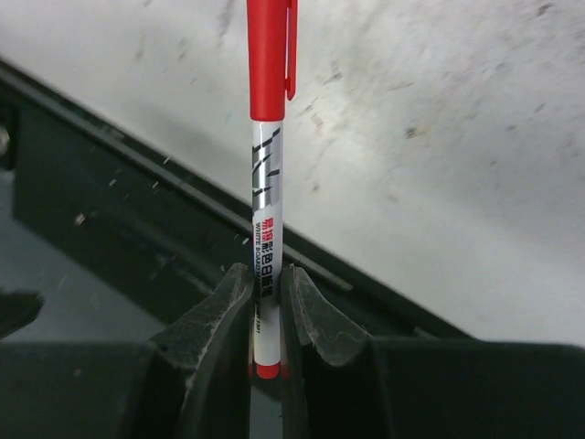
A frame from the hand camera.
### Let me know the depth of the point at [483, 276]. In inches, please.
The camera is 9.8 inches from the point at [483, 276].

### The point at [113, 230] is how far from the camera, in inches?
13.9 inches from the camera.

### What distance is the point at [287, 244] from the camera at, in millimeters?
Roughly 295 millimeters.

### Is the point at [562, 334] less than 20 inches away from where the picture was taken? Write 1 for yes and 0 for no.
1

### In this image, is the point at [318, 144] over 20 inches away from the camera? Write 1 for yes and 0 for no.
0

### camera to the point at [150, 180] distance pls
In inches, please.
Depth: 12.4 inches.

